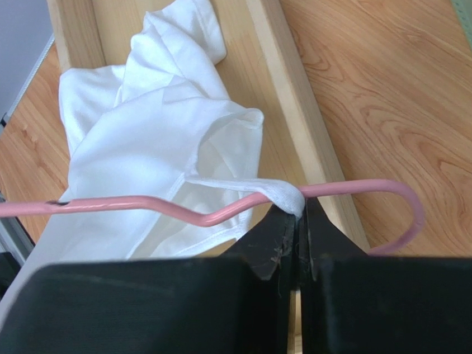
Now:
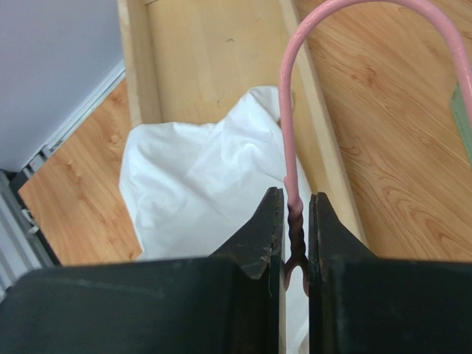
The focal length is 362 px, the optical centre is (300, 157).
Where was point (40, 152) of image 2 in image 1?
[2, 121]
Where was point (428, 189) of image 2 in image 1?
[419, 103]
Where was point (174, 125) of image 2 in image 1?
[112, 68]
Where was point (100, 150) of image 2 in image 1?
[51, 110]
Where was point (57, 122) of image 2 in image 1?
[16, 87]
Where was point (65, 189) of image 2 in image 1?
[24, 158]
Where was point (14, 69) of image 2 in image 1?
out of view
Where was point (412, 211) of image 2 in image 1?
[400, 133]
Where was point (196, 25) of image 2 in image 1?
out of view
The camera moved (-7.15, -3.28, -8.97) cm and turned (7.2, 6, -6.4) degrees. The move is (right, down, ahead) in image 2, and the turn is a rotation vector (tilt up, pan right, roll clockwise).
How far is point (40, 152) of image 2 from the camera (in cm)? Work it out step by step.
In image 1: (2, 121)
Lens distortion: too large to triangulate
Depth by eye ≈ 57.6 cm
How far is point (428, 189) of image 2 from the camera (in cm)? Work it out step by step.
In image 1: (419, 103)
Lens distortion: small
Corrected for the turn = (419, 103) rotated by (-7.2, -6, 6.4) degrees = (380, 161)
Shift in x = 380 - 428 = -48 px
Pixels from centre = 380 - 300 = 80 px
Depth = (focal length * move right - pixels from centre * move ahead) / shift = (362 * (-7.15) - 80 * (-8.97)) / (-48) = (-2588.3 - (-717.6)) / (-48) = -1870.7 / (-48) = 39.0 cm
